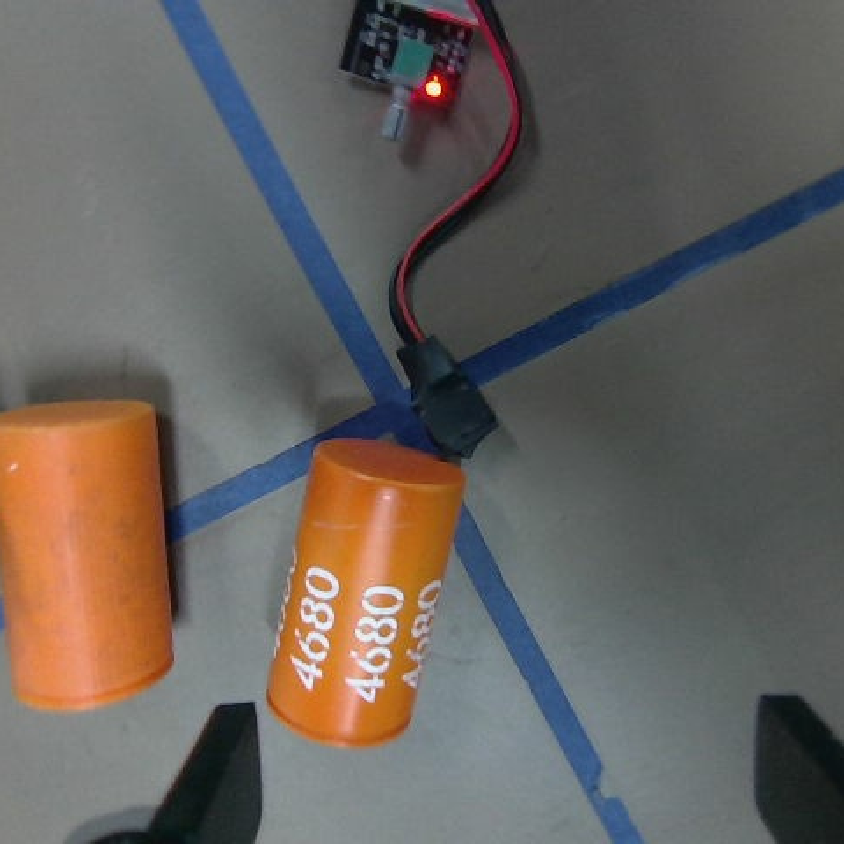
Q1. Seen through the back of a slide of this image, which side holds the orange cylinder seen at x=71, y=465, left or right?
A1. right

Q2. To line the orange cylinder seen at x=71, y=465 up horizontally with the black connector in the image, which way should it not slide, right or left?
A2. left

